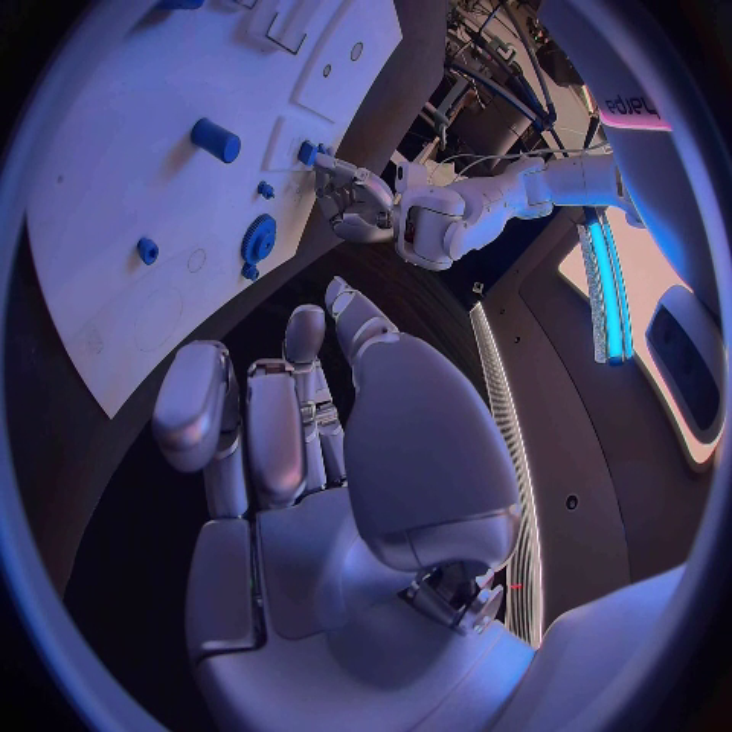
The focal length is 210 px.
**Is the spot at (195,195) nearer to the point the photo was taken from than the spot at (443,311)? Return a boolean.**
True

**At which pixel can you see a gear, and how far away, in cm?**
(260,238), 23.3 cm

